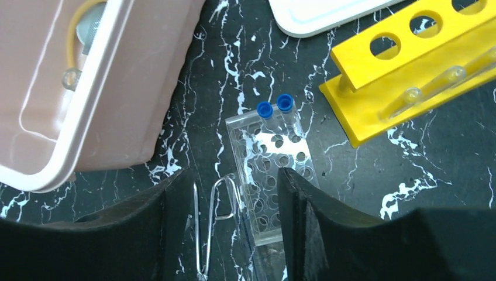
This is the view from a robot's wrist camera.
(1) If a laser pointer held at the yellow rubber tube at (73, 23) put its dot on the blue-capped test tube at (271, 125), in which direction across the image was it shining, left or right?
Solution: right
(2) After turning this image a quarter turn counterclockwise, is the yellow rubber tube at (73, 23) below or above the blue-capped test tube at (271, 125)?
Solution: below
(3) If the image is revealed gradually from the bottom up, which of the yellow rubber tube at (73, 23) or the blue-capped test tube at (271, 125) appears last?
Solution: the yellow rubber tube
